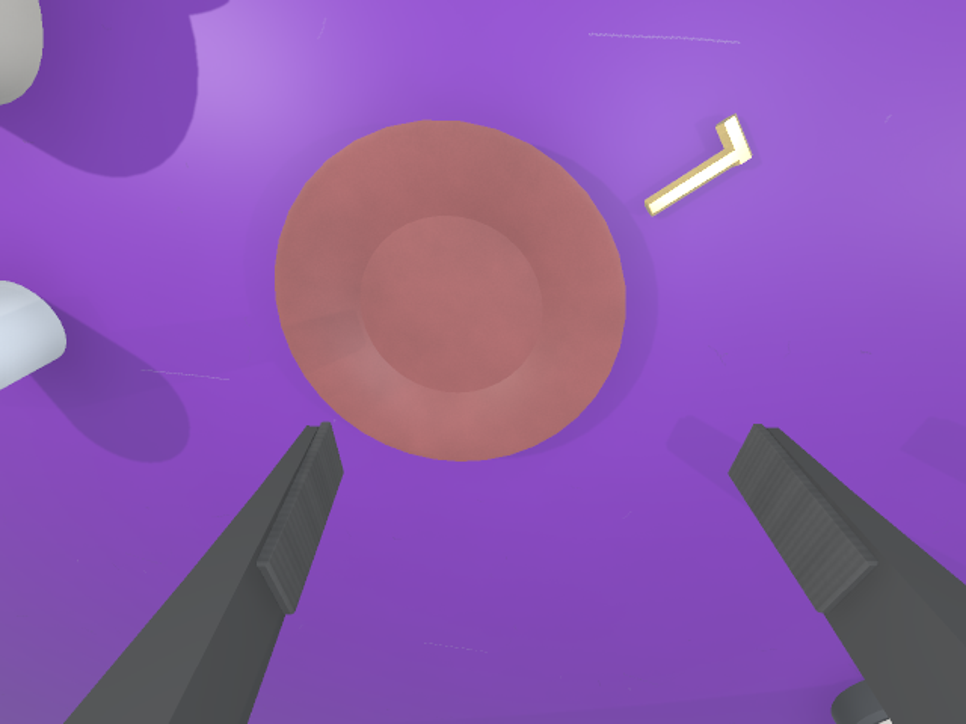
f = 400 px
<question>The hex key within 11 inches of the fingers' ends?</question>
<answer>Yep</answer>
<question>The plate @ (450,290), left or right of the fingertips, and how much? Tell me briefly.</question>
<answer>About 1.1 inches left.</answer>
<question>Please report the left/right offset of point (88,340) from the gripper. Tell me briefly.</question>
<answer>Close to 9.0 inches left.</answer>
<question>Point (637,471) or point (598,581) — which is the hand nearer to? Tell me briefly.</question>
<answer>Pretty sure it's point (637,471).</answer>
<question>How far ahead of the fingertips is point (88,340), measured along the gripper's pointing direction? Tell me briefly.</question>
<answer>4.9 inches or so.</answer>
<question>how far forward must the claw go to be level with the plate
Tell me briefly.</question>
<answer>Something like 4.1 inches.</answer>
